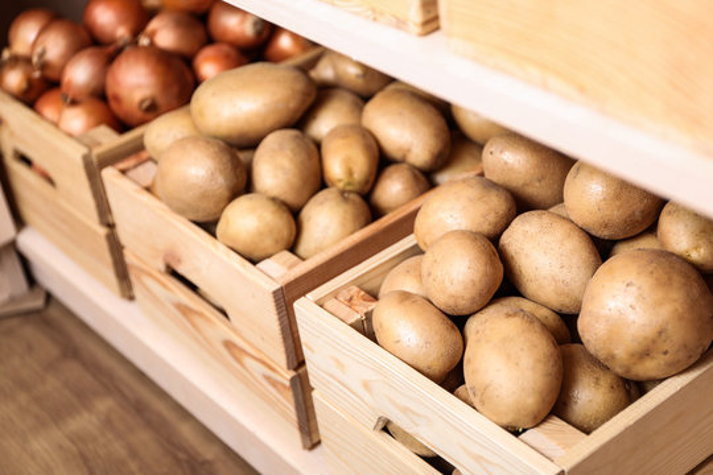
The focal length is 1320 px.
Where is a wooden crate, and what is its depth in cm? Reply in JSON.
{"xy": [226, 354], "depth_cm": 106.3}
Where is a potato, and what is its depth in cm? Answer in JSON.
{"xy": [251, 102], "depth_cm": 105.0}
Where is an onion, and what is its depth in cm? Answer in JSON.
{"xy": [147, 83], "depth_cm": 115.7}
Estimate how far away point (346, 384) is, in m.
0.90
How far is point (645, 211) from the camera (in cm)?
85.2
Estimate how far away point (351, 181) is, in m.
1.02
